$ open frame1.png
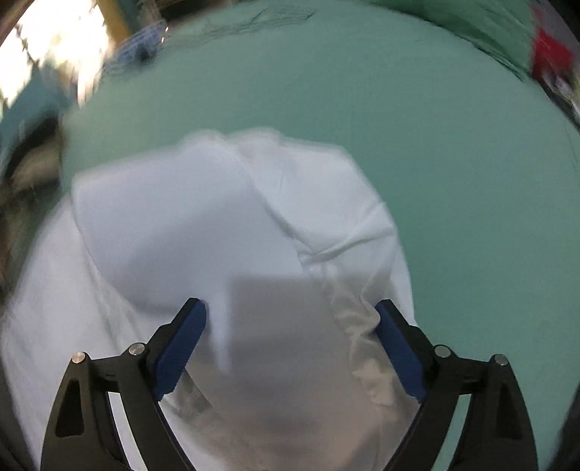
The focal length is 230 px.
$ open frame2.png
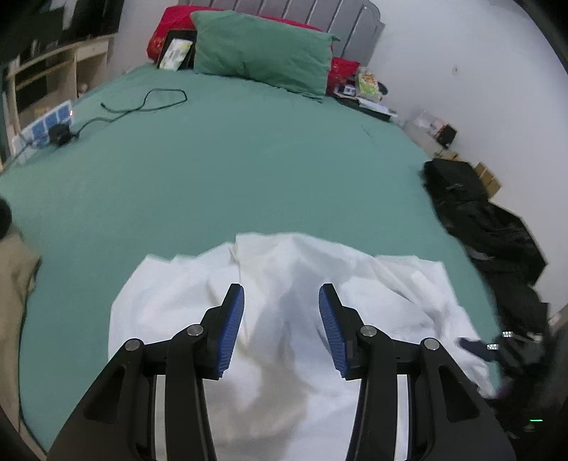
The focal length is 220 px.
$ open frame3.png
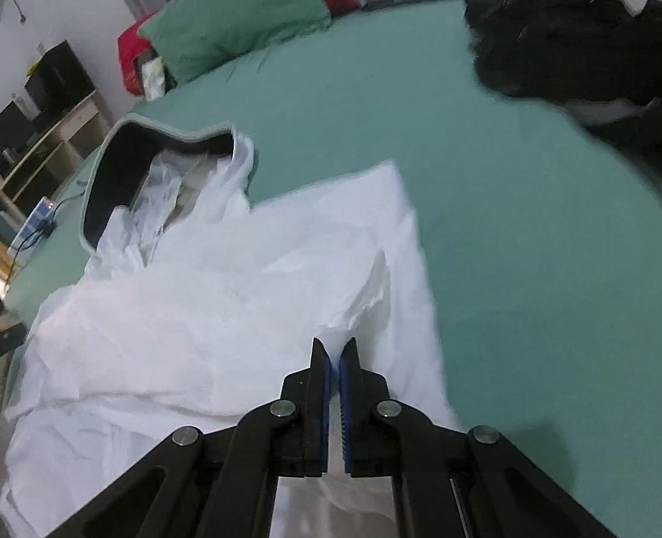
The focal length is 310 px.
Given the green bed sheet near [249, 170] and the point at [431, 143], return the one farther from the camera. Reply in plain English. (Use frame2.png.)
The point at [431, 143], it's more distant.
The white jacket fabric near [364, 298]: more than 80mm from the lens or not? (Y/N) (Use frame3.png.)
Y
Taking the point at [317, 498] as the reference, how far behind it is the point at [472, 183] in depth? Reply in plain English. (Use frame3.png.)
It's 67mm deeper.
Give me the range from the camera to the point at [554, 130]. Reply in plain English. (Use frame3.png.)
Estimated at 192mm.
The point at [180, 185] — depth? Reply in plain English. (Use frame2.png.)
It's about 274mm away.
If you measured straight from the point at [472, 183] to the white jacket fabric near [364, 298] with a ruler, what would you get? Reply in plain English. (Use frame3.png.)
Approximately 110mm.
